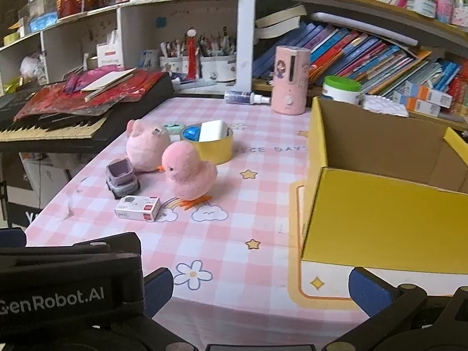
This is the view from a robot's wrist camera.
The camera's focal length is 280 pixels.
Which way should I push the pink cylinder located at (292, 60) to get it closer to the pink plush chick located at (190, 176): right or left, from the camera's view?
Answer:
left
Which way would you flick the pink cylinder located at (292, 60), right or left from the camera's view, to shrink its gap to the pink plush chick?
Answer:
left
Suppose the image is rotated 180 degrees. Which of the pink plush chick or the pink cylinder located at (292, 60) would end up nearer the top edge?
Answer:
the pink plush chick
Suppose someone stood far beyond both objects, looking straight back toward the camera. Which would be farther from them, the pink plush chick or the pink cylinder located at (292, 60)?
Answer:
the pink plush chick
